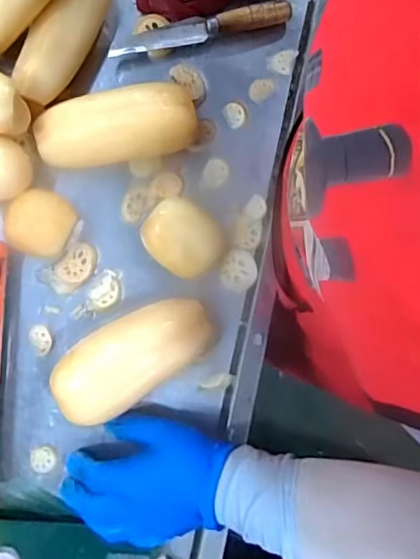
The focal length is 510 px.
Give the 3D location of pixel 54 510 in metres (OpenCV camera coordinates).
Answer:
(-0.149, 0.198, 0.534)

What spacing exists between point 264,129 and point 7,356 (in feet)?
1.15

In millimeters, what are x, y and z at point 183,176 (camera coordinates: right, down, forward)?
(-29, -113, 529)

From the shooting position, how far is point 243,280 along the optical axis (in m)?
0.53

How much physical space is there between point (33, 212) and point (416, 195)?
353 millimetres

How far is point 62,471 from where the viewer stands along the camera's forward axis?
54.1 centimetres

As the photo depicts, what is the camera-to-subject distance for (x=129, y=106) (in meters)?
0.46

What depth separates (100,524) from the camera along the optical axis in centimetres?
50.5

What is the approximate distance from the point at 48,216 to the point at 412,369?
0.34 meters

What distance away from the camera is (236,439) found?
0.53 m

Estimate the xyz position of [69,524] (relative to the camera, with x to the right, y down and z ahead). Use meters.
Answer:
(-0.133, 0.208, 0.532)

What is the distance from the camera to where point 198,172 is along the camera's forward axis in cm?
53.2

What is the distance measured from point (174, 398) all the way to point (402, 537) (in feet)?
0.71

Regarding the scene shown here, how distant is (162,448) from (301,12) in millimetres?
468

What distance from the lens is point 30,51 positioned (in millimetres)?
453

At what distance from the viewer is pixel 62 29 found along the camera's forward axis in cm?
45.3

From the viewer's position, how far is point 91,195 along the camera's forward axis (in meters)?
0.54
